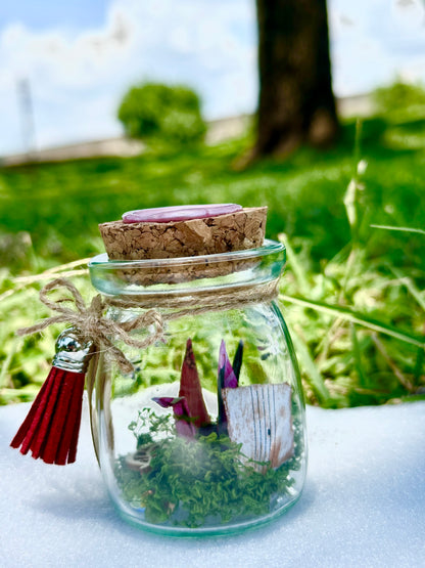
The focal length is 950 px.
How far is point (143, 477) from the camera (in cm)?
26.8
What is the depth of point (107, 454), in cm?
28.3
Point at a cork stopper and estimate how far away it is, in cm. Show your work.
Location: (185, 235)
Edges: (105, 244), (265, 227)
Size in the image = √((265 − 105)² + (244 − 227)²) = 161 px
Actual size ≈ 4.4 cm
Distance = focal length × actual size ÷ size in the image = 950 × 4.4 ÷ 161 = 26.0 cm
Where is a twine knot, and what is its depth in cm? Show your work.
Location: (97, 322)
Edges: (40, 299), (161, 338)
Size in the image = √((161 − 40)² + (338 − 299)²) = 127 px
Actual size ≈ 3.7 cm
Distance = focal length × actual size ÷ size in the image = 950 × 3.7 ÷ 127 = 27.7 cm
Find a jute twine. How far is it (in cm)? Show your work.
Location: (145, 319)
Edges: (16, 332), (276, 295)
Size in the image = √((276 − 16)² + (332 − 295)²) = 263 px
Actual size ≈ 7.4 cm
Distance = focal length × actual size ÷ size in the image = 950 × 7.4 ÷ 263 = 26.7 cm
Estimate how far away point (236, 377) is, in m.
0.278
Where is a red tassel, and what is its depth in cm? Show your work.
Location: (53, 419)
Edges: (41, 459), (69, 370)
Size in the image = √((69 − 41)² + (459 − 370)²) = 93 px
Actual size ≈ 2.7 cm
Distance = focal length × actual size ÷ size in the image = 950 × 2.7 ÷ 93 = 27.6 cm
